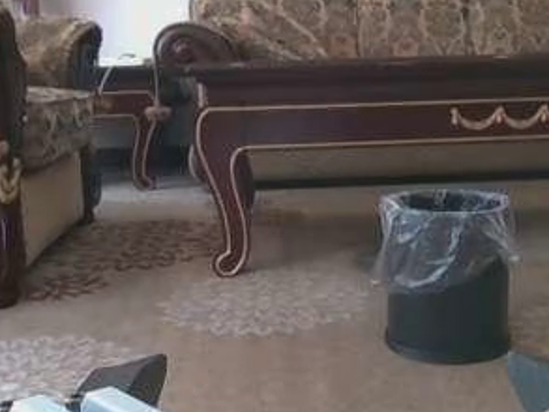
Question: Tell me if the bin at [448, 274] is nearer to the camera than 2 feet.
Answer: No.

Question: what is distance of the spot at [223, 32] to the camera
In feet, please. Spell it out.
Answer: Ten feet.

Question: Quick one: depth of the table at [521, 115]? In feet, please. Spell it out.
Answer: Six feet.

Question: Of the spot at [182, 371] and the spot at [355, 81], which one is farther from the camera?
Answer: The spot at [355, 81].

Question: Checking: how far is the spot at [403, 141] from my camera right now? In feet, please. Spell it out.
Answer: Six feet.

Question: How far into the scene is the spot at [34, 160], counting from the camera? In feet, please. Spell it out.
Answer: Six feet.

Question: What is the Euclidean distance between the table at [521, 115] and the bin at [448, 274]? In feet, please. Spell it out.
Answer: Two feet.

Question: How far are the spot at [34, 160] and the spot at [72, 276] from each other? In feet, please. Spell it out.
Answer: One foot.

